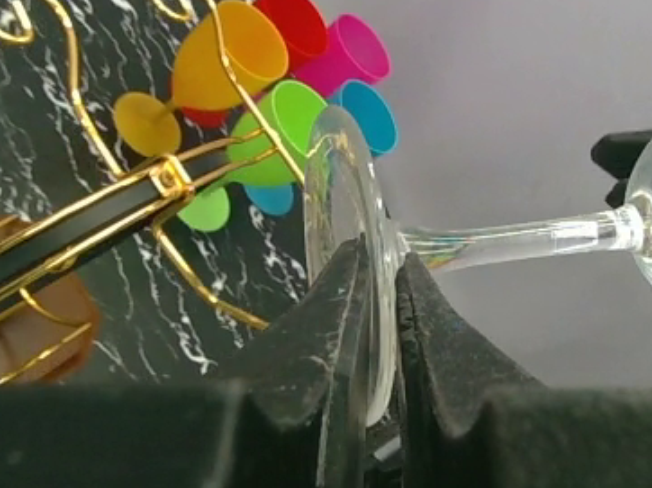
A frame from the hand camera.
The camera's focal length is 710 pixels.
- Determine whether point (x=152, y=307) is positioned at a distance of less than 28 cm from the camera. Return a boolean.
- False
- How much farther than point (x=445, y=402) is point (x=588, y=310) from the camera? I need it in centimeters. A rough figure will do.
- ~78 cm
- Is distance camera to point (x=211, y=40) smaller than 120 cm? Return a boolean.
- True
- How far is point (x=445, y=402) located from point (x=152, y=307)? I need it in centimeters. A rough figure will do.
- ~60 cm
